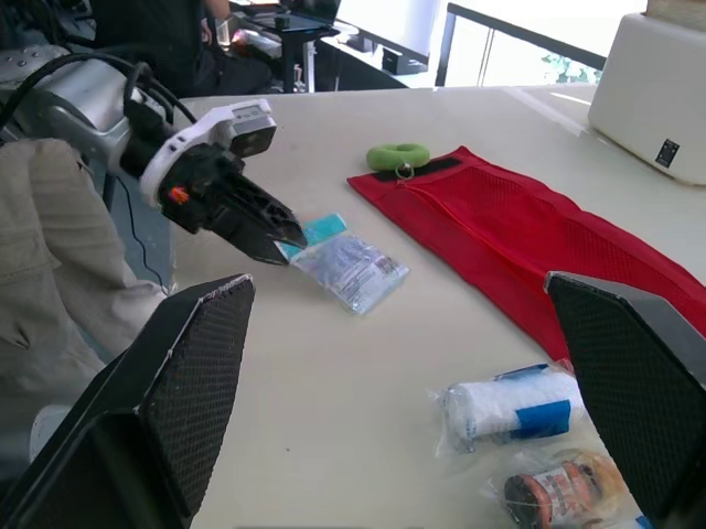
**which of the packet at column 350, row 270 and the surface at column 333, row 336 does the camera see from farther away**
packet at column 350, row 270

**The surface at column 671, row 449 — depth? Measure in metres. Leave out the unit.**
0.063

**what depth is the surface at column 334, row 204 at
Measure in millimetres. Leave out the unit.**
474

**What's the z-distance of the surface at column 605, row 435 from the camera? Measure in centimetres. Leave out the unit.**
8.0

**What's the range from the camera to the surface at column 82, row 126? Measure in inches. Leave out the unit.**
12.0

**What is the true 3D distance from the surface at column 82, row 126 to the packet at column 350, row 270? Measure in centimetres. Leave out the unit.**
23.3

